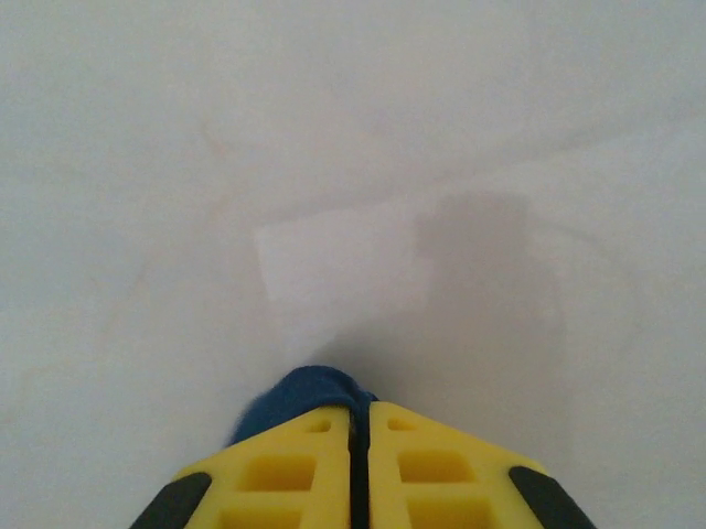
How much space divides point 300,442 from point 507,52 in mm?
95

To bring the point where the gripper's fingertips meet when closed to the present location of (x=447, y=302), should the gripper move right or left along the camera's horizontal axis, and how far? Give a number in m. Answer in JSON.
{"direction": "right", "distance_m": 0.022}

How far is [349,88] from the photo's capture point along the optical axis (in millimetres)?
110

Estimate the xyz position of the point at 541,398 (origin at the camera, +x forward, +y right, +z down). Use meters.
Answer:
(0.103, 0.045, 0.032)

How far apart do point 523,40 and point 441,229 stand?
0.155 ft

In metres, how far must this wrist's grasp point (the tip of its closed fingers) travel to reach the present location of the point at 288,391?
0.028

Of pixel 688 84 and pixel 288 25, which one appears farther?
pixel 288 25

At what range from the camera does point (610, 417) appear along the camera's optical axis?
100 millimetres

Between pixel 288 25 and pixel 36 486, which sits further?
pixel 36 486

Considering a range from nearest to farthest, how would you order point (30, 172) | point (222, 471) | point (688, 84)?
point (222, 471), point (688, 84), point (30, 172)

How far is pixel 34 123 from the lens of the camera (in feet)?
0.441

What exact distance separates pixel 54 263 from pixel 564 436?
154 mm

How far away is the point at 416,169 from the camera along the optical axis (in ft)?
0.351

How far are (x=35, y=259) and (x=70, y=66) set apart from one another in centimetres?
6.1

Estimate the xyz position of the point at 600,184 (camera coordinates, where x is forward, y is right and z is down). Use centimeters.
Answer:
(9.7, 5.6, -1.8)

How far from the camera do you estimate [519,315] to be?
0.103 m

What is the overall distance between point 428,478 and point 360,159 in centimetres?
7.4

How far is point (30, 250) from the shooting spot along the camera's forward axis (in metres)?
0.138

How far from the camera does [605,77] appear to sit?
0.096m

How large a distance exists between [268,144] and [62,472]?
126 mm

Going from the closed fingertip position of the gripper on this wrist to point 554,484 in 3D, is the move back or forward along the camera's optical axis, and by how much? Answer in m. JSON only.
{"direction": "back", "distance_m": 0.033}

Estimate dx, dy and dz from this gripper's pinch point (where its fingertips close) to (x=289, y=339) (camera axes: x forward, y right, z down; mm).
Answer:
(25, -19, -14)

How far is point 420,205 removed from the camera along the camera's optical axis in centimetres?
10.7

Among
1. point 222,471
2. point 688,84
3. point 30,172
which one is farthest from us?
point 30,172

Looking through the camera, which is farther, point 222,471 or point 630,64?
point 630,64

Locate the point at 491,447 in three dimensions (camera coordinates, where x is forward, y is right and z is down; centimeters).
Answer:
(7.0, 2.2, 3.0)

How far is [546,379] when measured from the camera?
10.3 cm
